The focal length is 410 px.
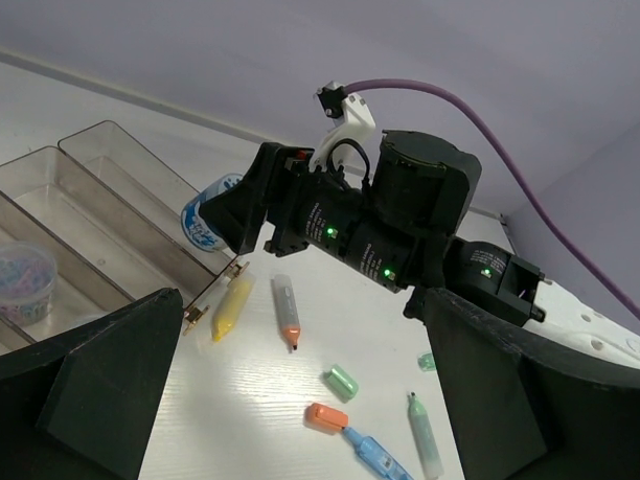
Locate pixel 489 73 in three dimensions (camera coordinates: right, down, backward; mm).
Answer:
(283, -277, -685)

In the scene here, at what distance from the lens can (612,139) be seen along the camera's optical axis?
848mm

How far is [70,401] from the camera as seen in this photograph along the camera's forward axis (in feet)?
0.271

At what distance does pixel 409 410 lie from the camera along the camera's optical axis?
1.755 ft

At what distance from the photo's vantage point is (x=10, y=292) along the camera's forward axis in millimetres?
339

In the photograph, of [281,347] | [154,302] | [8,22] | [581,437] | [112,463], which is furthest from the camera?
[8,22]

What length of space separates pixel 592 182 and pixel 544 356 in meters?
0.959

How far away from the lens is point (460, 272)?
29.2cm

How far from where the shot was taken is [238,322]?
48.4cm

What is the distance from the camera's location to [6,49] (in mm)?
550

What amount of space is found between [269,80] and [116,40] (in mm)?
218

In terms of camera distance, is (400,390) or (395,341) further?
(395,341)

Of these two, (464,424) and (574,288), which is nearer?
(464,424)

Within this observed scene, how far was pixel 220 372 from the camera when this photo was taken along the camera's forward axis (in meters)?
0.439

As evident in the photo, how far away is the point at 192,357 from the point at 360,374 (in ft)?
0.712

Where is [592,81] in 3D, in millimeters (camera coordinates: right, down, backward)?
(480, -280, -723)

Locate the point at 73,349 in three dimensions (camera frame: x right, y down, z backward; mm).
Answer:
(-53, 24, -87)

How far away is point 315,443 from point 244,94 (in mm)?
519

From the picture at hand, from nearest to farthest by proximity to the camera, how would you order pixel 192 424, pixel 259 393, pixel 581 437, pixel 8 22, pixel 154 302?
1. pixel 581 437
2. pixel 154 302
3. pixel 192 424
4. pixel 259 393
5. pixel 8 22

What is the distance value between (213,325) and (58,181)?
24.0 centimetres

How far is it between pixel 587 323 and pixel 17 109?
63.0 centimetres

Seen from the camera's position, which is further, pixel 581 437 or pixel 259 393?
pixel 259 393

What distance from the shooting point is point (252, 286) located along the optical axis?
516 mm
